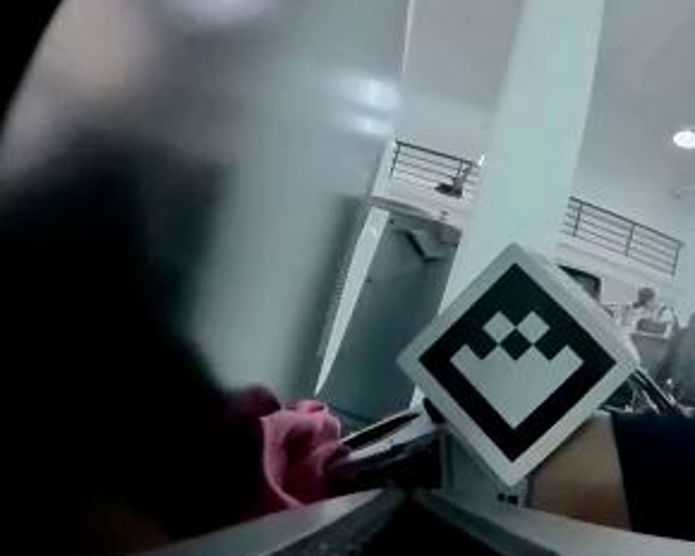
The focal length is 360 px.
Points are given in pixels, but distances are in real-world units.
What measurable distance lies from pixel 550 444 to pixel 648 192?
7869 millimetres

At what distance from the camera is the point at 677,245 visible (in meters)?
5.180

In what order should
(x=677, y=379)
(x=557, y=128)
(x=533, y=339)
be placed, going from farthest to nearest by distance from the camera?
(x=677, y=379) > (x=557, y=128) > (x=533, y=339)

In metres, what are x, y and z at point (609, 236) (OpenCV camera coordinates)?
(4.744, -0.867, 5.618)

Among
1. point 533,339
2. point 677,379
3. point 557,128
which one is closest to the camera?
point 533,339

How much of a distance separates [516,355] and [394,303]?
1.181 meters

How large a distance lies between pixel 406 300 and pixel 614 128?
20.155 ft

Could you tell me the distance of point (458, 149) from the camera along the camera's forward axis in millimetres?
6406

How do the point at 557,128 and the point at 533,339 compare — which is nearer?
the point at 533,339

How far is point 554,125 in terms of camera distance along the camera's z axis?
791mm

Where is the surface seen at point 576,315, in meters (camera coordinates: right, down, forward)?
(0.079, 0.012, 0.111)

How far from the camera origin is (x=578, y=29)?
79.3 cm

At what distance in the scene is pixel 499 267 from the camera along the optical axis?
0.126 meters

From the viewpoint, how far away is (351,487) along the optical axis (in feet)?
0.543

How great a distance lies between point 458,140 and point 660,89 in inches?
135.97

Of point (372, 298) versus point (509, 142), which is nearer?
point (509, 142)

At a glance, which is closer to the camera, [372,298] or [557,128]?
[557,128]

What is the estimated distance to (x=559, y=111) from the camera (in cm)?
79.1

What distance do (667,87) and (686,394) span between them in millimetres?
4887

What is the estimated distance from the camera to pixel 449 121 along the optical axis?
6258 millimetres

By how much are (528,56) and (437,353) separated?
1019mm

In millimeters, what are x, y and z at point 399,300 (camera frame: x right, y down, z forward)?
(183, 80, 1287)

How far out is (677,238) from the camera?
206.15 inches
